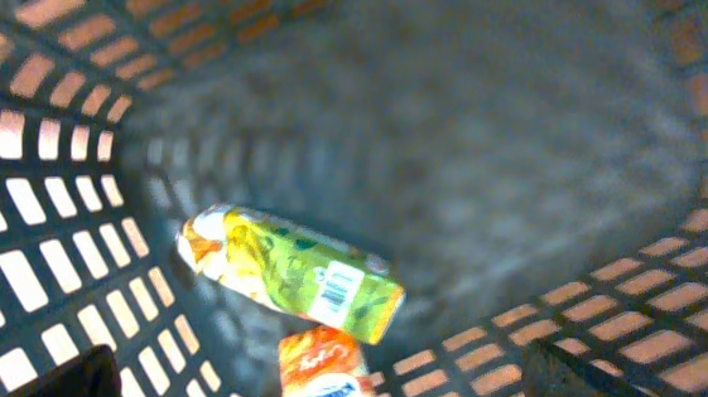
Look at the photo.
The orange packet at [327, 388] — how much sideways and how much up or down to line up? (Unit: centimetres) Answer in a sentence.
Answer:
You'd go 0.2 cm to the right and 11.8 cm down.
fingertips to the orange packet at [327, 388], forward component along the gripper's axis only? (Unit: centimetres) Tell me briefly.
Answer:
9.7 cm more.
